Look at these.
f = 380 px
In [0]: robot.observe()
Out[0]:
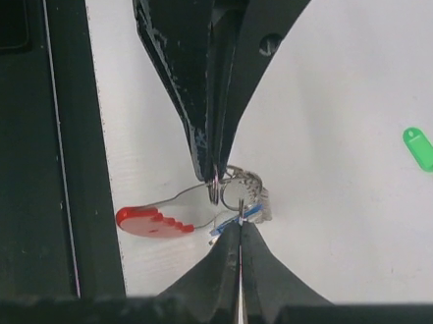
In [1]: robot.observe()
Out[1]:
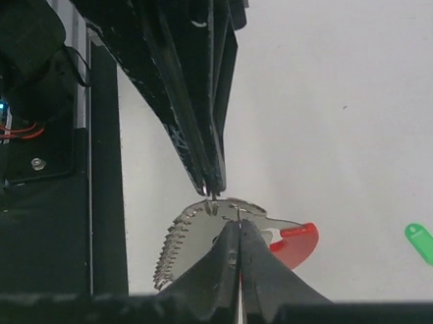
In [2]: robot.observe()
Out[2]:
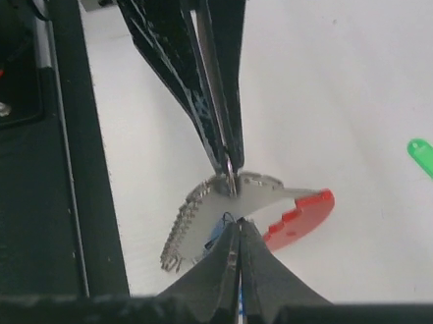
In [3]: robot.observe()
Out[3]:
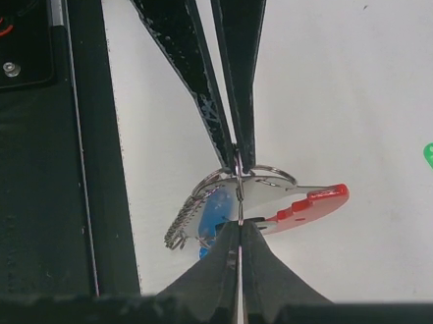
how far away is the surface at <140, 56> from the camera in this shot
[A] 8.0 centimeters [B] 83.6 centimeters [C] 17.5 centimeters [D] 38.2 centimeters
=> [D]
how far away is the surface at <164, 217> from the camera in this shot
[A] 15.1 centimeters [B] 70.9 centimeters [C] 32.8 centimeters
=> [C]
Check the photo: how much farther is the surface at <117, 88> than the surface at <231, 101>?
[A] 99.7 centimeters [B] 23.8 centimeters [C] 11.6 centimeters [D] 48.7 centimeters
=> [B]
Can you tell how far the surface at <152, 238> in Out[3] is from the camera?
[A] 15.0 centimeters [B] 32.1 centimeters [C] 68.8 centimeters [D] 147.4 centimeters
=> [B]
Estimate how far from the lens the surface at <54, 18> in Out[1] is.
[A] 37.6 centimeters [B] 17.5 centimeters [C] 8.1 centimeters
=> [A]
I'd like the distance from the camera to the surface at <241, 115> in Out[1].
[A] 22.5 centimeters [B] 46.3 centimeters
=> [B]
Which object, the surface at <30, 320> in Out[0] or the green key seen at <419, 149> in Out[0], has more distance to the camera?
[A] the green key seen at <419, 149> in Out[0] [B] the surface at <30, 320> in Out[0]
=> [A]
